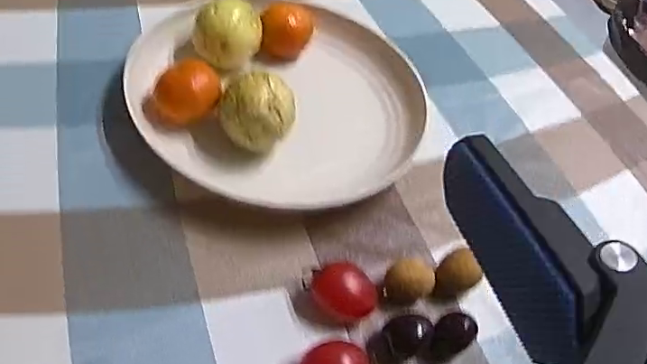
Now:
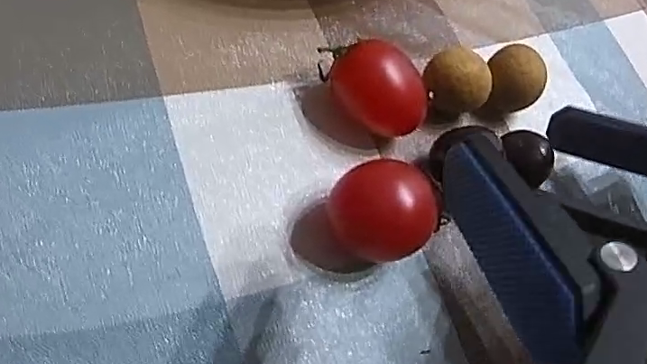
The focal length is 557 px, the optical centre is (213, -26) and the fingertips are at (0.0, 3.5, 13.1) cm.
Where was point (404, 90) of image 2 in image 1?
[358, 295]
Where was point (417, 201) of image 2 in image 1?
out of view
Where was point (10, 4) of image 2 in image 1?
[103, 245]
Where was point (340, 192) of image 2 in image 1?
[306, 360]
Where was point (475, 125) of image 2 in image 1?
[419, 311]
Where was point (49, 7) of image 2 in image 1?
[128, 247]
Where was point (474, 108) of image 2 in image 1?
[421, 297]
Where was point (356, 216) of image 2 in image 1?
out of view
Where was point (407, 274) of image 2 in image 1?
out of view
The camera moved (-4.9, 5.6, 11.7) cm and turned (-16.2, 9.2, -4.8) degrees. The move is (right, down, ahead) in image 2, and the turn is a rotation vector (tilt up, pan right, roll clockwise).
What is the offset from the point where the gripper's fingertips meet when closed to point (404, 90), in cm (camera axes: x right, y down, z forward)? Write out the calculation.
Same point in image 1: (358, 295)
Lens distortion: large, but it mostly cancels out here
Without the rotation = (358, 295) rotated by (16.2, -9.2, 4.8) degrees = (237, 111)
Shift in x = 237 - 404 = -167 px
Pixels from centre = 237 - 213 = 24 px
Depth = (focal length × move right - pixels from centre × move ahead) / shift = (557 × (-4.9) - 24 × 11.7) / (-167) = (-2729.3 - 280.8) / (-167) = -3010.1 / (-167) = 18.0 cm
Right of the camera ≈ 6.6 cm
Down from the camera ≈ 4.0 cm
Offset = (right, down, depth) - fingertips = (6.6, 4.0, 18.0) - (0.0, 3.5, 13.1) = (6.6, 0.5, 4.9) cm
Between the fingers? no
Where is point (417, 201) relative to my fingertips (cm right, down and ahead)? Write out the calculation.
Same point in image 1: out of view, so can't triangulate
Estimated depth ≈ 15.4 cm
Right of the camera ≈ 6.3 cm
Down from the camera ≈ 7.0 cm
Offset = (right, down, depth) - fingertips = (6.3, 7.0, 15.4) - (0.0, 3.5, 13.1) = (6.3, 3.5, 2.3) cm
Between the fingers? no
